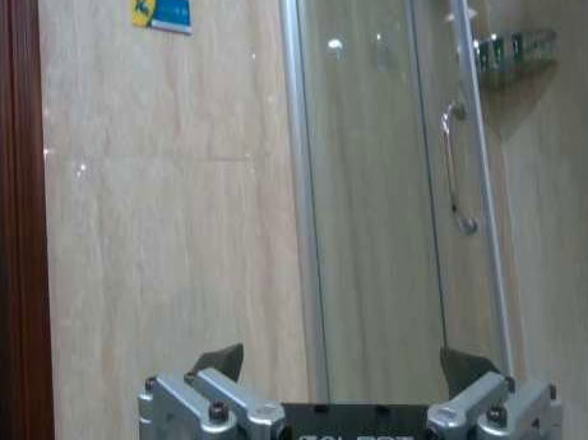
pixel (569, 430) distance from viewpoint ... 1174 millimeters
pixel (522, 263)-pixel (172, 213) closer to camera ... Pixel (172, 213)
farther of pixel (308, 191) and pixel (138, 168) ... Pixel (308, 191)
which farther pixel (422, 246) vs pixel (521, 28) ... Pixel (521, 28)
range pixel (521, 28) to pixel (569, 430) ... 976 millimeters
